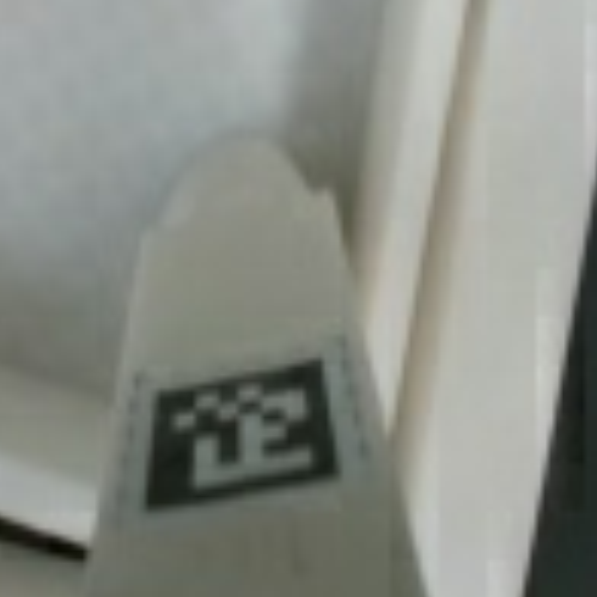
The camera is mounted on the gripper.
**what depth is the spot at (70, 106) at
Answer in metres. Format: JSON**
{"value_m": 0.178}

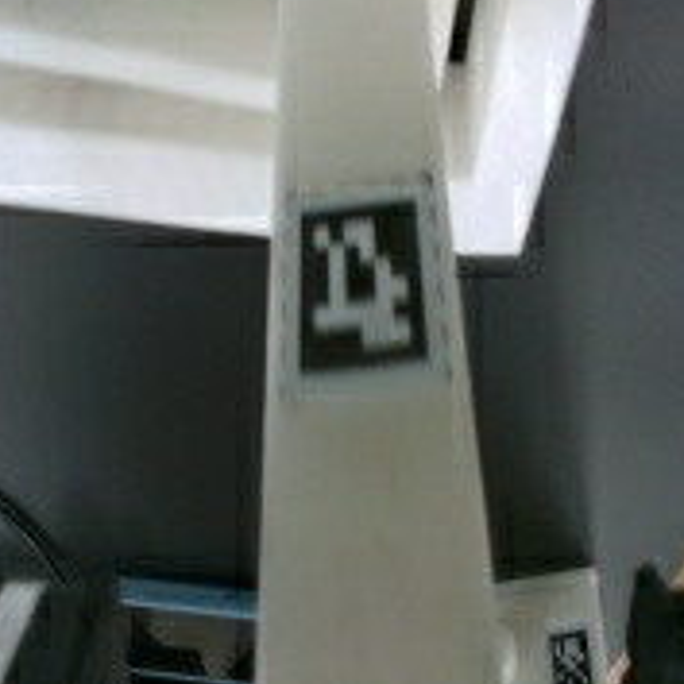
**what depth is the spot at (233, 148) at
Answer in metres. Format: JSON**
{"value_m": 0.178}

